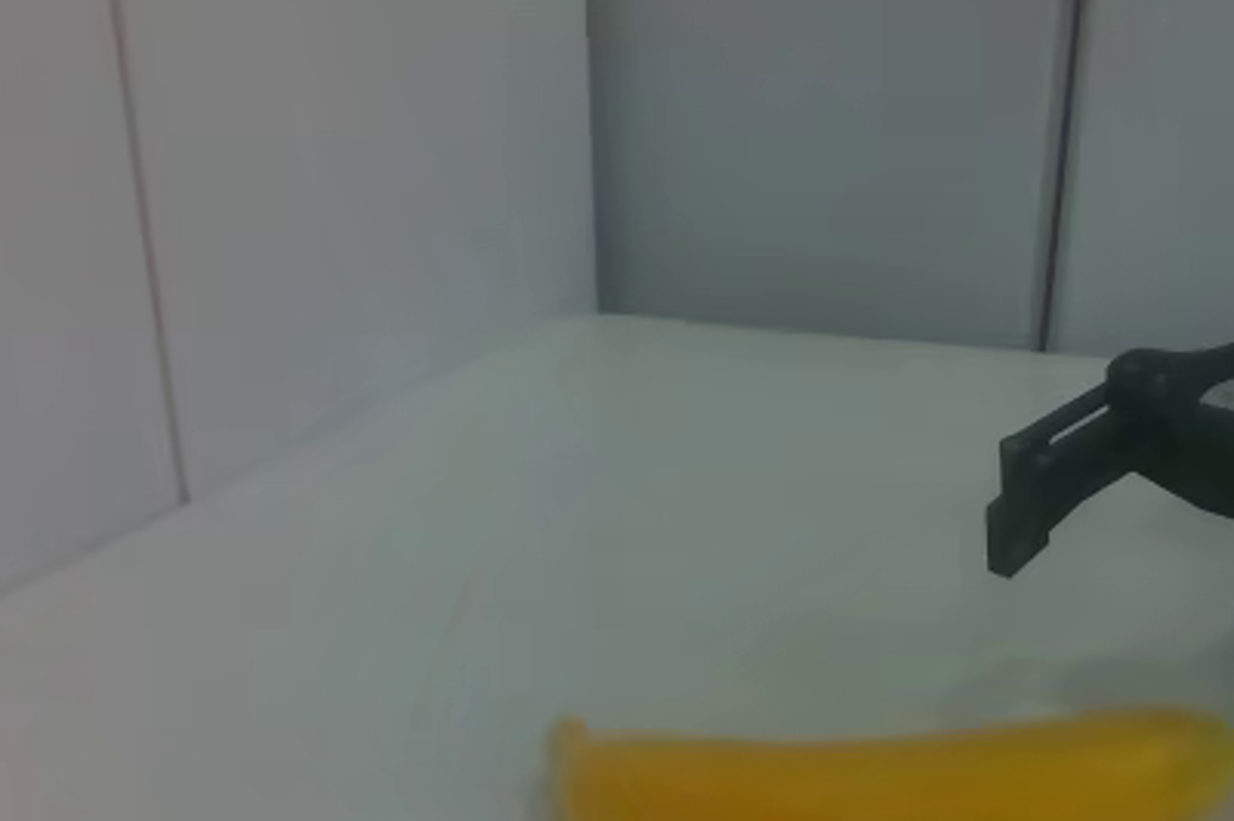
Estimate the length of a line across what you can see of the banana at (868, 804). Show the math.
Real size ≈ 17.6 cm
Edge pixels: (557, 811), (1226, 797)
Apparent size = √((1226 − 557)² + (811 − 797)²) = 669 px
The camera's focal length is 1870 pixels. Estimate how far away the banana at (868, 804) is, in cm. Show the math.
Depth = focal length × real size ÷ apparent size = 1870 × 17.6 ÷ 669 = 49.2 cm
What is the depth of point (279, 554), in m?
0.696
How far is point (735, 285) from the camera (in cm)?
103.1
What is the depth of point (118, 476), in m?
0.704
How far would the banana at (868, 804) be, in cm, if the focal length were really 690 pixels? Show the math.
Depth = focal length × real size ÷ apparent size = 690 × 17.6 ÷ 669 = 18.2 cm
